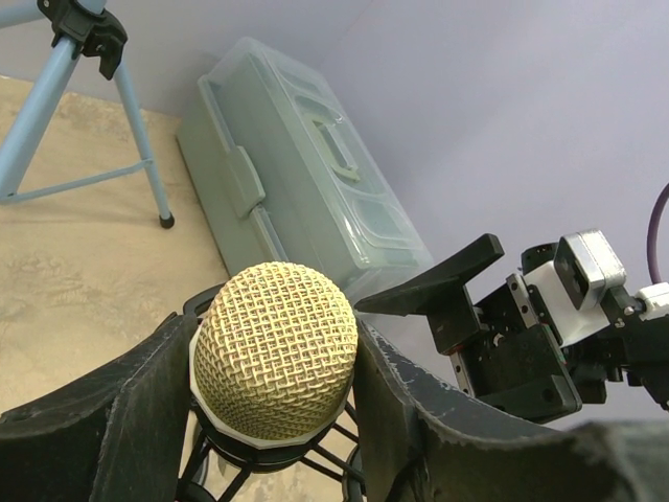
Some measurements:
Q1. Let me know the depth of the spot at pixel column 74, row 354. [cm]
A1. roughly 43.1 centimetres

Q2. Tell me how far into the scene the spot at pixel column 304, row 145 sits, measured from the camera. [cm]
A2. roughly 58.2 centimetres

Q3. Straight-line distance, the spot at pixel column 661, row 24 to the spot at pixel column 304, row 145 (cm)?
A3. roughly 44.0 centimetres

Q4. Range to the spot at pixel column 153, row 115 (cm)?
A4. roughly 73.6 centimetres

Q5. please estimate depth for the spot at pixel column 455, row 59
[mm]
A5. roughly 699 millimetres

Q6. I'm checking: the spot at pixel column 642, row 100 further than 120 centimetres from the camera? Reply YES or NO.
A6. NO

